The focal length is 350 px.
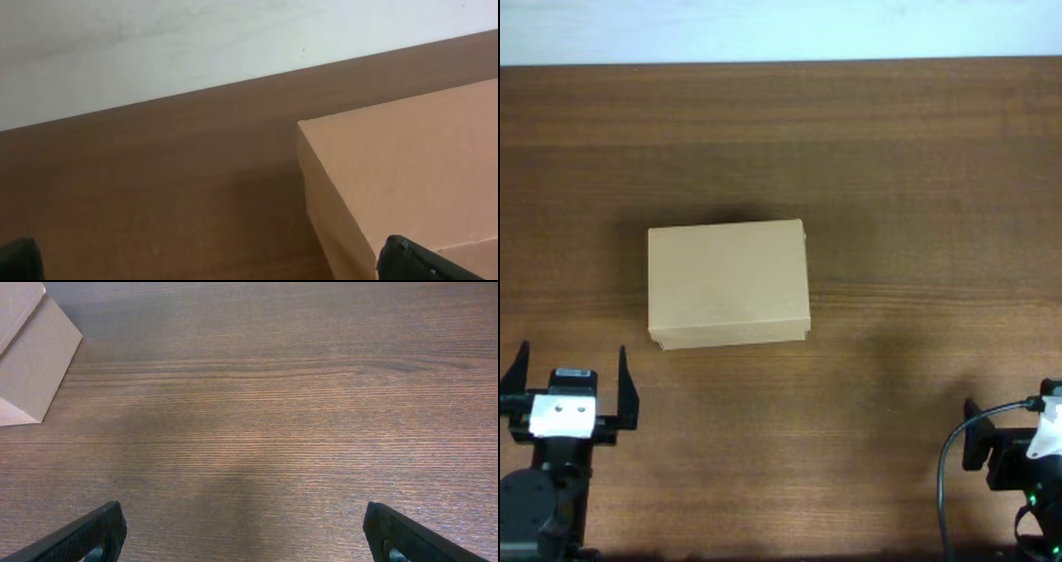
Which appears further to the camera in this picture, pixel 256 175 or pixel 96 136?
pixel 96 136

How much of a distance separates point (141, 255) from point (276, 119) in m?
0.255

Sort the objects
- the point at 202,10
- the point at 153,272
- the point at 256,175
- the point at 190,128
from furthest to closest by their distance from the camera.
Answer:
the point at 202,10, the point at 190,128, the point at 256,175, the point at 153,272

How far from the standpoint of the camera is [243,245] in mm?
313

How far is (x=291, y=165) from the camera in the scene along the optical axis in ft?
1.297

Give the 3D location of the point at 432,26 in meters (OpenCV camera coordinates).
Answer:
(0.308, -0.193, 0.615)

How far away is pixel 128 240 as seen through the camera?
1.097 feet

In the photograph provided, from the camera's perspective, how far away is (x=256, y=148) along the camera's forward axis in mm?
432

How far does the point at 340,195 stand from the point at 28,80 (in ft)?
1.957

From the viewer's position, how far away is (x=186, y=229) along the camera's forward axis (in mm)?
337

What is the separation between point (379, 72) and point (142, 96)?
1.313ft

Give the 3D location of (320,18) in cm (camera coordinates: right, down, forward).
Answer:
(11.7, -20.2, 58.6)

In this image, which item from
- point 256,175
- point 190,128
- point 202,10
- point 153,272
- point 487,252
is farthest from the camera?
point 202,10

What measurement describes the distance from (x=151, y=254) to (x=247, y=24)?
407mm

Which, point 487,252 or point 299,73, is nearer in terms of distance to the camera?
point 487,252

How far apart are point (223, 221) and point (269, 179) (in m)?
0.072

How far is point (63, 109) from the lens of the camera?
62.1cm

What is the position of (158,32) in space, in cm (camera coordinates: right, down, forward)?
(-15.3, -18.0, 56.7)

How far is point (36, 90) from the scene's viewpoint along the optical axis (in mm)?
595

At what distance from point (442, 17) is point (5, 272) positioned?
694 millimetres

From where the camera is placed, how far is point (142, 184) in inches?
15.96

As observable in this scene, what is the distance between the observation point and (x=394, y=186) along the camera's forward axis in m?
0.216

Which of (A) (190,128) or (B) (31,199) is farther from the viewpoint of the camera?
(A) (190,128)
